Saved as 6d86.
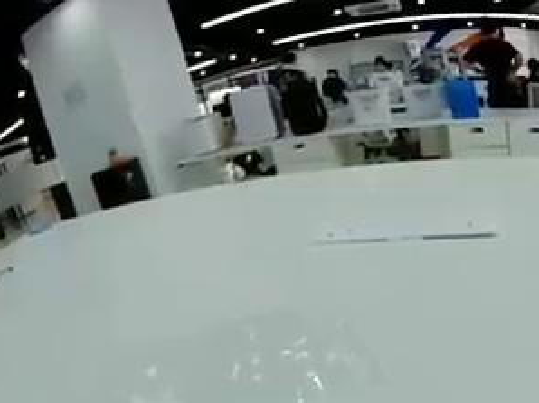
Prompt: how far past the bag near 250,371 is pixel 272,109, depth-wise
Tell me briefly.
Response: 2.32 metres more distance.

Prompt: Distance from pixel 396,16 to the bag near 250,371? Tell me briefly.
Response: roughly 7.25 metres

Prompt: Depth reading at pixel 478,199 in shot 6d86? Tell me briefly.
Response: The camera is 0.69 metres from pixel 478,199 in shot 6d86.

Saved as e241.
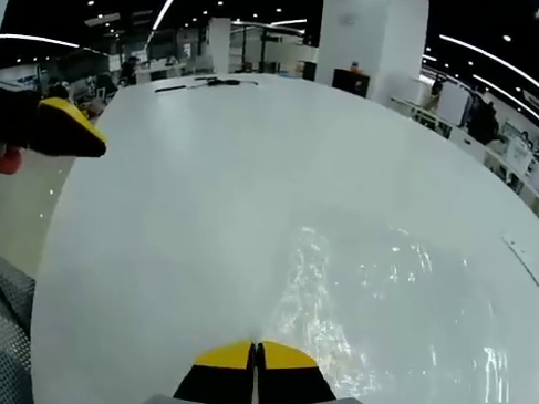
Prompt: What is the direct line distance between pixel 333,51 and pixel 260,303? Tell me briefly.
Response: Close to 2.99 metres.

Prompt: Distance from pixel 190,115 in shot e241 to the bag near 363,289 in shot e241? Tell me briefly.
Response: I get 0.46 metres.

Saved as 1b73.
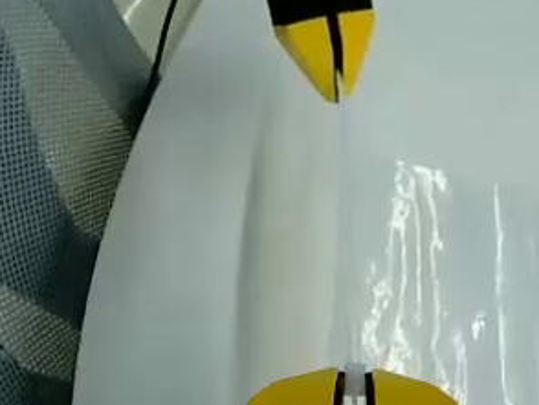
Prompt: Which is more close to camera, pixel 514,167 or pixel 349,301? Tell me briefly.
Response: The closer one is pixel 349,301.

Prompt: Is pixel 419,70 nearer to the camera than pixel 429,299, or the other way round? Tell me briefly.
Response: Going with pixel 429,299.

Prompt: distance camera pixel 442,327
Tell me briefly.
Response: The depth is 0.21 metres.

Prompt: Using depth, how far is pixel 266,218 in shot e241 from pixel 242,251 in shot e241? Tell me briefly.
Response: Around 0.04 metres, point to point.

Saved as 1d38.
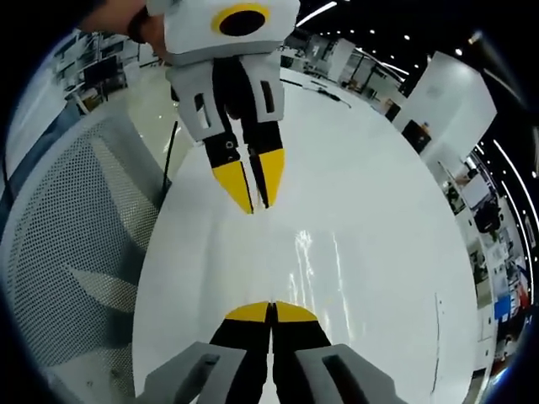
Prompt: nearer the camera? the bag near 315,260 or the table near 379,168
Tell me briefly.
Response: Closer: the bag

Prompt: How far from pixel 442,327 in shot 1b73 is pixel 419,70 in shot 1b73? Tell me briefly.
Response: About 0.23 metres.

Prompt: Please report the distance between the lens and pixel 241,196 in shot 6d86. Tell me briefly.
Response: Estimated at 1.14 metres.

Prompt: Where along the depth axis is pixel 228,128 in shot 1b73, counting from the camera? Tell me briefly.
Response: The depth is 0.27 metres.

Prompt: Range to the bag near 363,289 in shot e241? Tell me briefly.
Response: It's roughly 0.16 metres from the lens.

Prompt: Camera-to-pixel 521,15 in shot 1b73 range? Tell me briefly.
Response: 0.44 metres or so.

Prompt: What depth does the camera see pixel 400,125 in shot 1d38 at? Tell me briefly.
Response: Approximately 1.96 metres.

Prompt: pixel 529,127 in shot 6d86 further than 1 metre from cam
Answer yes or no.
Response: yes

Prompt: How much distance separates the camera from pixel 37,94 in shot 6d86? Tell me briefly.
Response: About 2.81 metres.

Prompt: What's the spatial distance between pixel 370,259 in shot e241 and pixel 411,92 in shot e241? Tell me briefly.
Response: Somewhere around 2.62 metres.

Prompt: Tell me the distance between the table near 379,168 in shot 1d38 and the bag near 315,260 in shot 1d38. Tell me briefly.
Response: Around 0.41 metres.

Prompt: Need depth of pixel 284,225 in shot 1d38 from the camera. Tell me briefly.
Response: The depth is 0.25 metres.

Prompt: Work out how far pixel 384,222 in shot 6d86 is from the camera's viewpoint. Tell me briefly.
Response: Approximately 0.66 metres.

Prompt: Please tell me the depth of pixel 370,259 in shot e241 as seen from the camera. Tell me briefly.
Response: Looks like 0.18 metres.

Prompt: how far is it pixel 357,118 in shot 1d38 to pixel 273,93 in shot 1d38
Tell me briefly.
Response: Best guess: 0.85 metres.

